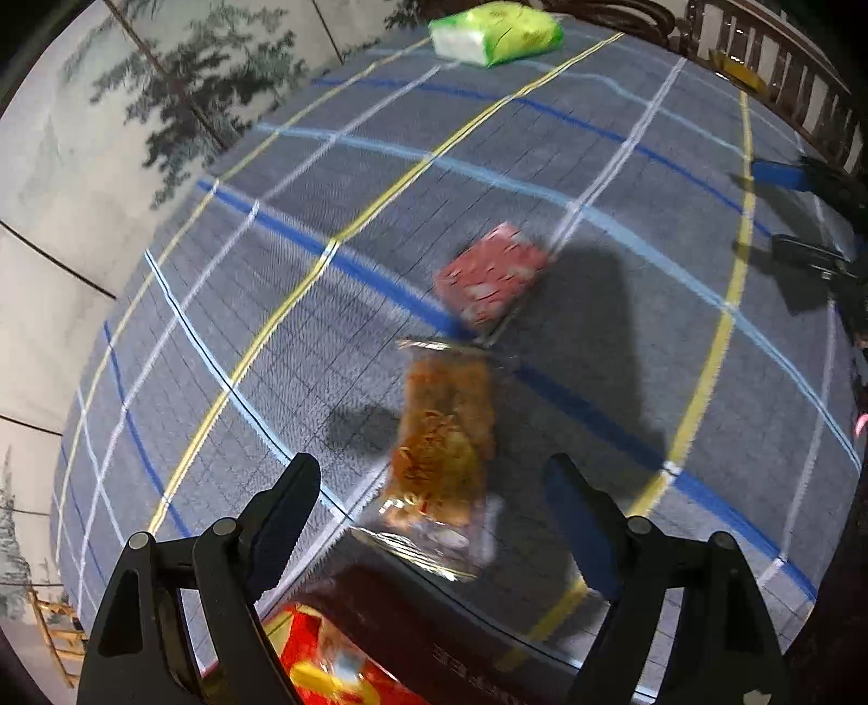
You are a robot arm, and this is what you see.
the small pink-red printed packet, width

My estimate is 3.2 cm.

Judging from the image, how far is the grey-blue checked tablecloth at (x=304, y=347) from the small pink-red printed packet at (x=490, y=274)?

Just about 10.8 cm.

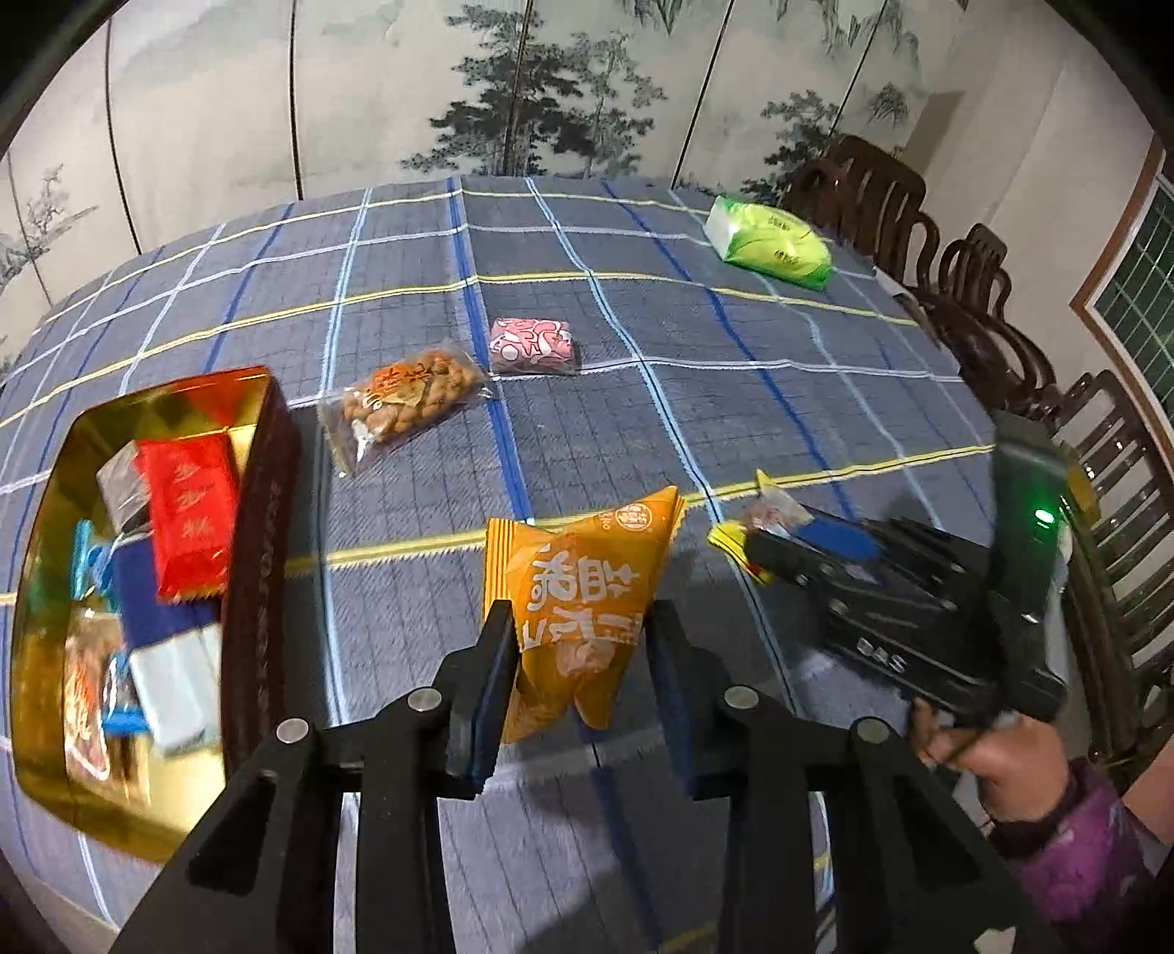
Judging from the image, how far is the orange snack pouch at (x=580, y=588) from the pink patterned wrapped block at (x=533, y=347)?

Just about 19.2 cm.

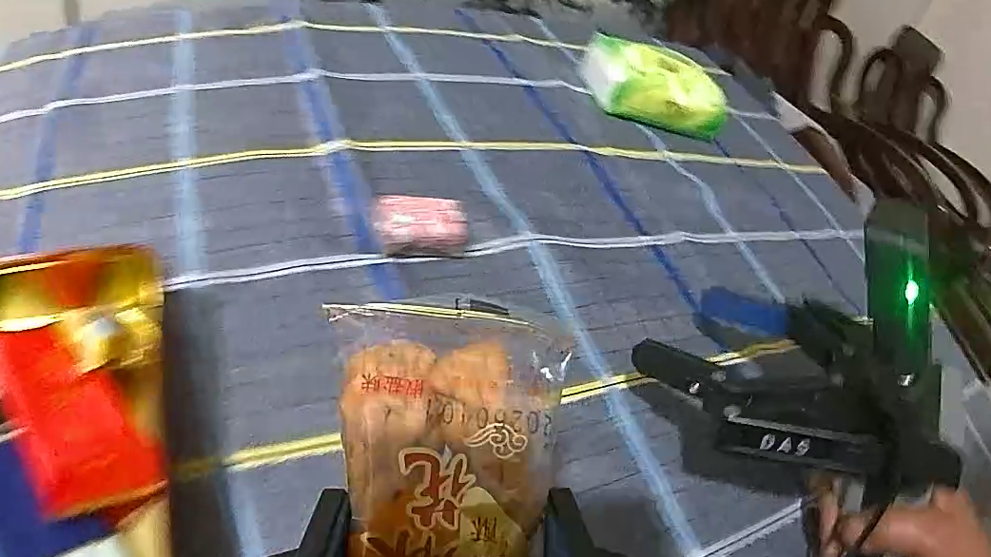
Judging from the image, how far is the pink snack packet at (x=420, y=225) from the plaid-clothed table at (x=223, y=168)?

Just about 14.5 cm.

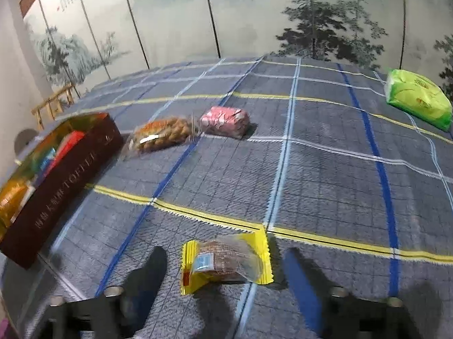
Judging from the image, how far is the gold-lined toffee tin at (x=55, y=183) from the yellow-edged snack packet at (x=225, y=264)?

Just about 21.5 cm.

